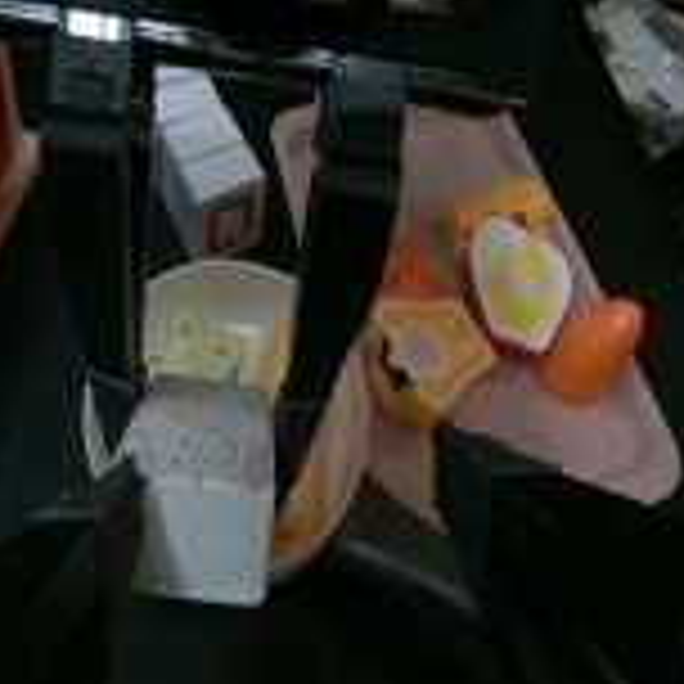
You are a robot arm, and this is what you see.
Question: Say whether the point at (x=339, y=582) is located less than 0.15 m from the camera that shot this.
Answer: No

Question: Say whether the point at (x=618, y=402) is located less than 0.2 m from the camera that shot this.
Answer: No

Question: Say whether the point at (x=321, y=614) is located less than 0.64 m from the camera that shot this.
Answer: Yes

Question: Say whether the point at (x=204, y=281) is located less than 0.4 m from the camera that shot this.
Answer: Yes

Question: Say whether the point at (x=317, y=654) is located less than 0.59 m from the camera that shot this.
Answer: Yes

